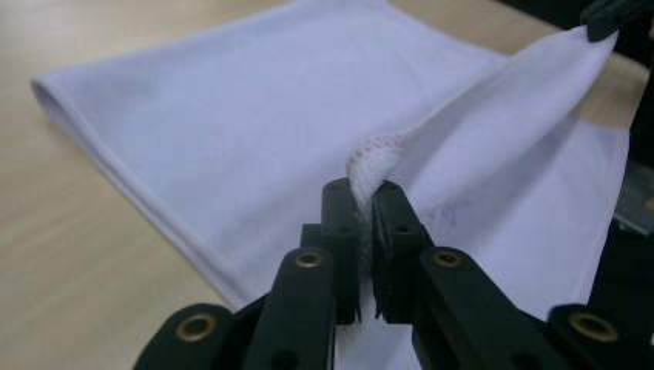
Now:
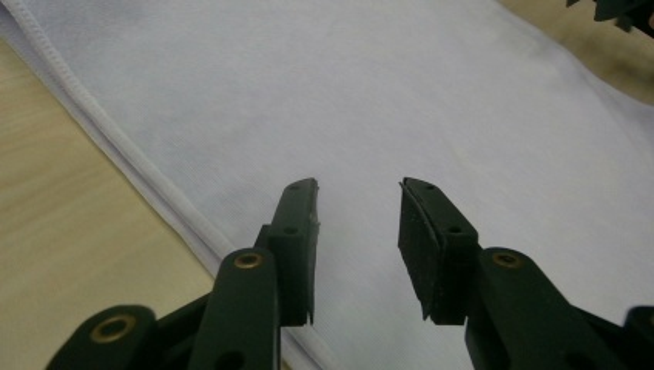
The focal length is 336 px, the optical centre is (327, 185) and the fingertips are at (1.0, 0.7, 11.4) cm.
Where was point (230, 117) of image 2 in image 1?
[219, 159]
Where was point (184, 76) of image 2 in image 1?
[183, 130]
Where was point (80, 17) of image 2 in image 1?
[106, 97]
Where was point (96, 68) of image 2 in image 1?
[118, 133]
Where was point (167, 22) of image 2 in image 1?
[170, 91]
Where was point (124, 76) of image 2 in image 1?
[138, 136]
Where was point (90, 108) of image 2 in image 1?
[115, 164]
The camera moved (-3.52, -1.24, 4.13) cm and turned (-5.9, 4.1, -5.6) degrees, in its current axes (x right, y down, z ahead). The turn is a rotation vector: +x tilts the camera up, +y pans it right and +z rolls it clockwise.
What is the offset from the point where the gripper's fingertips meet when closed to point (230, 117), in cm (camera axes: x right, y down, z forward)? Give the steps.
In image 1: (219, 159)
Lens distortion: small
Corrected for the turn = (219, 159) rotated by (5.9, -4.1, 5.6) degrees = (195, 111)
Shift in x = 195 - 230 = -35 px
Pixels from centre = 195 - 327 = -132 px
Depth = (focal length * move right - pixels from centre * move ahead) / shift = (336 * (-3.52) - (-132) * 4.13) / (-35) = (-1182.72 - (-545.16)) / (-35) = -637.56 / (-35) = 18.2 cm
Right of the camera = (x - centre x) * depth / focal length = (230 - 327) * 18.2 / 336 = -5.3 cm
Down from the camera = (y - centre y) * depth / focal length = (117 - 185) * 18.2 / 336 = -3.7 cm
From the fingertips = (right, down, depth) - fingertips = (-5.3, -3.7, 18.2) - (1.0, 0.7, 11.4) = (-6.3, -4.4, 6.8) cm
Is that point where the fingertips would close? no
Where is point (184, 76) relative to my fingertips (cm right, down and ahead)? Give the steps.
In image 1: (183, 130)
Lens distortion: small
Corrected for the turn = (183, 130) rotated by (5.9, -4.1, 5.6) degrees = (158, 75)
Shift in x = 158 - 184 = -26 px
Pixels from centre = 158 - 327 = -169 px
Depth = (focal length * move right - pixels from centre * move ahead) / shift = (336 * (-3.52) - (-169) * 4.13) / (-26) = (-1182.72 - (-697.97)) / (-26) = -484.75 / (-26) = 18.6 cm
Right of the camera = (x - centre x) * depth / focal length = (184 - 327) * 18.6 / 336 = -7.9 cm
Down from the camera = (y - centre y) * depth / focal length = (76 - 185) * 18.6 / 336 = -6.0 cm
From the fingertips = (right, down, depth) - fingertips = (-7.9, -6.0, 18.6) - (1.0, 0.7, 11.4) = (-8.9, -6.7, 7.2) cm
Is that point where the fingertips would close? no
